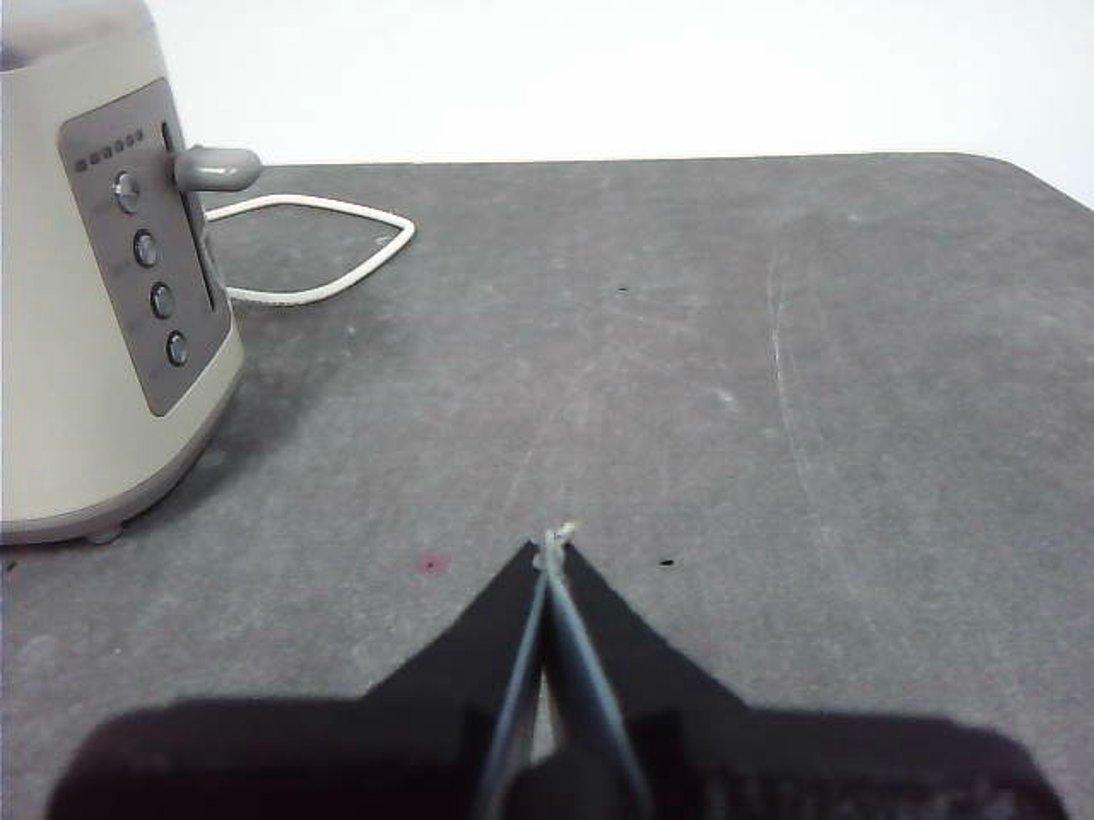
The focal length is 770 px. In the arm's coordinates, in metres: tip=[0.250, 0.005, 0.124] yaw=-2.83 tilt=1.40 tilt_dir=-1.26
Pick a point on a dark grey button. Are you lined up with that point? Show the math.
Dark grey button: at (146, 248)
Going straight down, the gripper lands: below the image
Gap right in the image ~ -0.150 m
Gap up in the image ~ 0.170 m
Image right, in the arm's axes = (cos(yaw), sin(yaw)) = (cos(-2.83), sin(-2.83)) = (-0.952, -0.307)
Image up, in the arm's axes = (-sin(yaw), cos(yaw)) = (0.307, -0.952)
Move = gap right * image right + gap up * image up = -0.150 * (-0.952, -0.307) + 0.170 * (0.307, -0.952) = (0.195, -0.116) m
Target = tip + move = (0.250, 0.005) + (0.195, -0.116) = (0.445, -0.111) m
Distance to move = sqrt(0.195**2 + (-0.116)**2) = 0.227 m
Lined up (within 0.02 m)? 0.227 >= 0.02, so no
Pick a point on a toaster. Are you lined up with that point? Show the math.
Toaster: at (123, 351)
Going straight down, the gripper lands: below the image
Gap right in the image ~ -0.153 m
Gap up in the image ~ 0.143 m
Image right, in the arm's axes = (cos(yaw), sin(yaw)) = (cos(-2.83), sin(-2.83)) = (-0.952, -0.307)
Image up, in the arm's axes = (-sin(yaw), cos(yaw)) = (0.307, -0.952)
Move = gap right * image right + gap up * image up = -0.153 * (-0.952, -0.307) + 0.143 * (0.307, -0.952) = (0.190, -0.089) m
Target = tip + move = (0.250, 0.005) + (0.190, -0.089) = (0.440, -0.084) m
Distance to move = sqrt(0.190**2 + (-0.089)**2) = 0.210 m
Lined up (within 0.02 m)? 0.210 >= 0.02, so no
